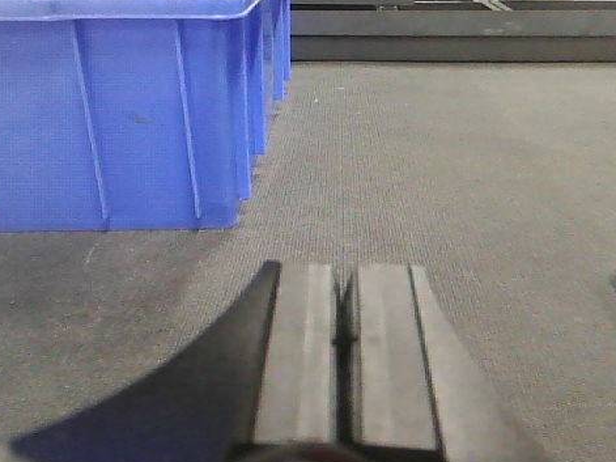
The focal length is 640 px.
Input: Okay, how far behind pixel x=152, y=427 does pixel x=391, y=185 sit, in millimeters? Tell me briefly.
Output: Close to 490 millimetres.
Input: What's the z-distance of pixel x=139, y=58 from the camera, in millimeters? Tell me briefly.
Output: Close to 409 millimetres.
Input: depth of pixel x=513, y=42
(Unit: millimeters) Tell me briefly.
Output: Roughly 1019 millimetres from the viewpoint.
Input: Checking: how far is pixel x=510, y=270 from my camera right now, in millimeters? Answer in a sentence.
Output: That's 425 millimetres.
